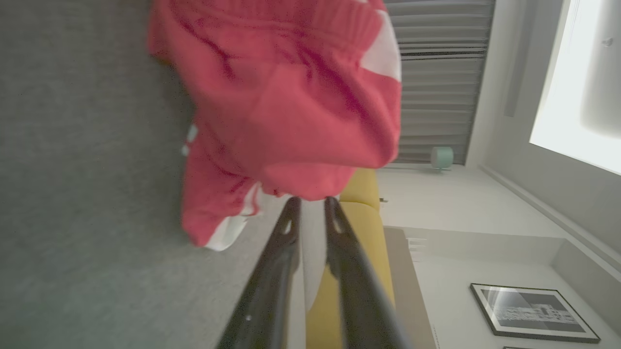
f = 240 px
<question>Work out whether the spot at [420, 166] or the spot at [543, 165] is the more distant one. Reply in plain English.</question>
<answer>In terms of distance to the camera, between the spot at [420, 166] and the spot at [543, 165] the larger belongs to the spot at [420, 166].</answer>
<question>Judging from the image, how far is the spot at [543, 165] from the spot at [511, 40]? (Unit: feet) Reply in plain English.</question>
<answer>Straight-line distance, the spot at [543, 165] to the spot at [511, 40]: 5.5 feet.</answer>
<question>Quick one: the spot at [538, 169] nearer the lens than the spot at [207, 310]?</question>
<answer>no</answer>
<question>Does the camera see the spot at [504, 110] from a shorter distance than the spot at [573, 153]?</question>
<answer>no</answer>
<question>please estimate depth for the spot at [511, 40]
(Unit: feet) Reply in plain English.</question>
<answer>Seen from the camera, the spot at [511, 40] lies at a depth of 9.2 feet.</answer>
